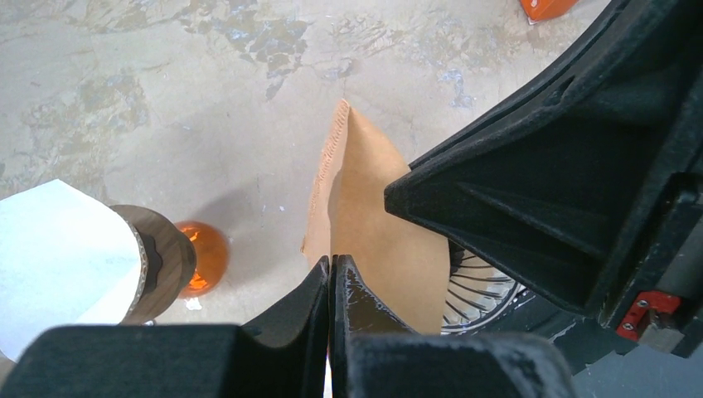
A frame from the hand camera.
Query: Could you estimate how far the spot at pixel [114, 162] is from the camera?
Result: It's about 43.1cm away.
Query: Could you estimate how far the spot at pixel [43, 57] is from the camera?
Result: It's about 44.2cm away.
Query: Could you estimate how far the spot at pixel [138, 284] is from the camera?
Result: It's about 21.6cm away.
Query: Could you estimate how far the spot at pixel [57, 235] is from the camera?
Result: It's about 22.2cm away.
